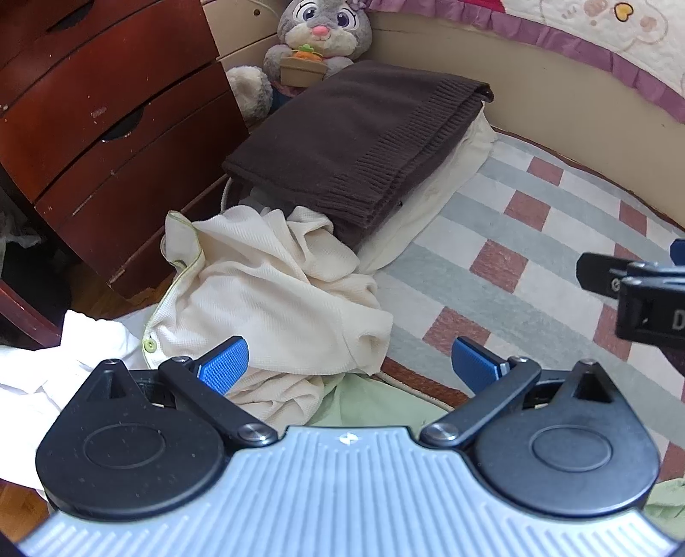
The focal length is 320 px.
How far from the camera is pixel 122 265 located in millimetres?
406

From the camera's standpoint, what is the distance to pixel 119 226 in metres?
0.375

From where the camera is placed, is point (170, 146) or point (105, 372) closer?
point (105, 372)

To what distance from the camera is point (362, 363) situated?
30.7cm

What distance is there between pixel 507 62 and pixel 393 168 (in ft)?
1.337

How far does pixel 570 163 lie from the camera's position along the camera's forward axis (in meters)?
0.473

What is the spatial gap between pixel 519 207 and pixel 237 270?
0.404m

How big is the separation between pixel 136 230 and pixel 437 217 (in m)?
0.442

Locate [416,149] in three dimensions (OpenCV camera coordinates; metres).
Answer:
(0.077, -0.148, 0.328)

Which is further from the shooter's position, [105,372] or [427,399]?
[427,399]

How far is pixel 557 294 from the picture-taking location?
1.113ft

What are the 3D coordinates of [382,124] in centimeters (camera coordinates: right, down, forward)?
(4.4, -19.7, 35.9)

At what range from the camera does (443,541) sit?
36 millimetres

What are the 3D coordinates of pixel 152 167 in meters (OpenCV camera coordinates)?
(-0.273, -0.164, 0.372)

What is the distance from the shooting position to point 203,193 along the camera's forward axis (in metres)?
0.454

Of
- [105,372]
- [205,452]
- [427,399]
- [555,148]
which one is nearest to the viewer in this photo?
[205,452]

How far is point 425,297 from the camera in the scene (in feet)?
1.227

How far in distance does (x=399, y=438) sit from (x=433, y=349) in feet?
0.934

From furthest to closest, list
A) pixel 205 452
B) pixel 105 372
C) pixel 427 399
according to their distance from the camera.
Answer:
pixel 427 399 > pixel 105 372 > pixel 205 452

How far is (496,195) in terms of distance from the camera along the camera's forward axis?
0.448 meters

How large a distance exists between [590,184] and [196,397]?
0.636m

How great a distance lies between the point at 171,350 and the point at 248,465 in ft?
1.005

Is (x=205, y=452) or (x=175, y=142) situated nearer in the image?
(x=205, y=452)
